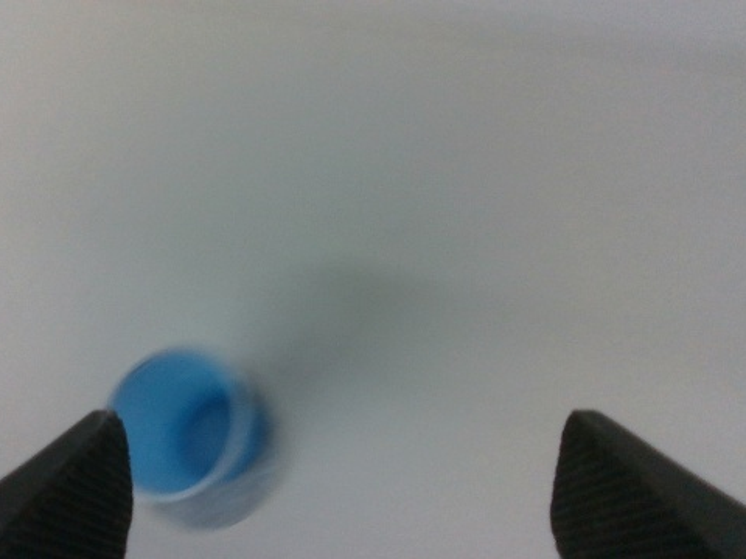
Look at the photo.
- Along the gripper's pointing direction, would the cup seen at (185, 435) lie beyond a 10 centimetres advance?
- Yes
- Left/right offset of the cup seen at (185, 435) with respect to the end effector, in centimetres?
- Probably 7.1 centimetres to the left.
